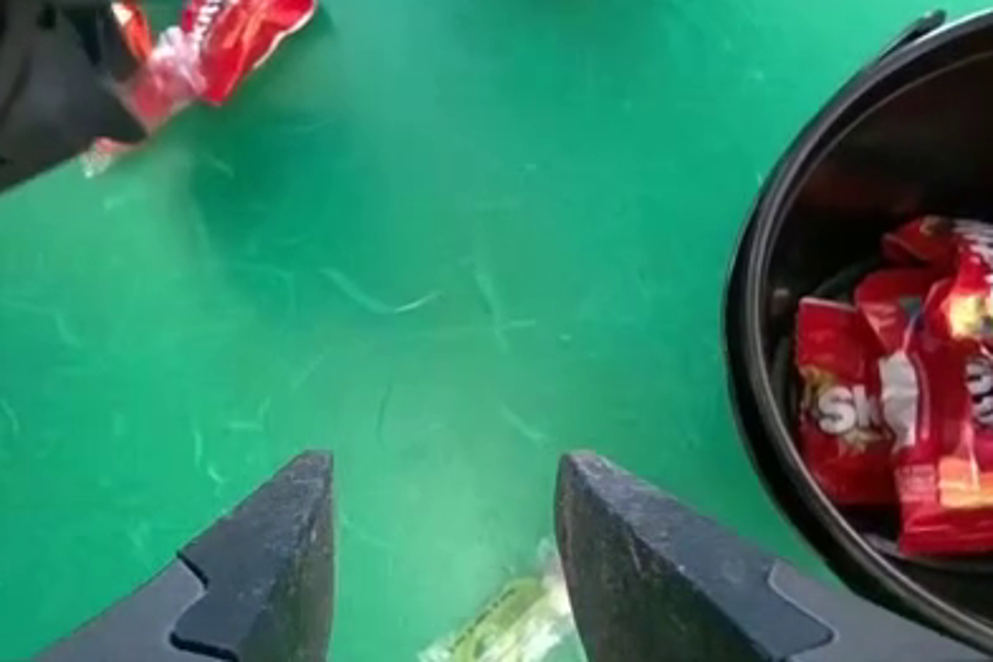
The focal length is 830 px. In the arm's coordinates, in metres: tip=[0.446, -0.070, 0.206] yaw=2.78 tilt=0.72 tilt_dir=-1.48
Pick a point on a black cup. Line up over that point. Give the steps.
Black cup: pixel (774, 425)
Going straight down, the gripper lands at: (626, 557)
Offset right in the image ≈ 0.045 m
Offset up in the image ≈ 0.023 m
Image right, in the arm's axes = (cos(yaw), sin(yaw)) = (cos(2.78), sin(2.78)) = (-0.935, 0.354)
Image up, in the arm's axes = (-sin(yaw), cos(yaw)) = (-0.354, -0.935)
Move = offset right × image right + offset up × image up = 0.045 × (-0.935, 0.354) + 0.023 × (-0.354, -0.935) = (-0.050, -0.006) m
Target = tip + move = (0.446, -0.070) + (-0.050, -0.006) = (0.396, -0.076) m
Length of the move = √((-0.050)² + (-0.006)²) = 0.050 m
Lined up already (within 0.02 m)? 0.050 ≥ 0.02, so no
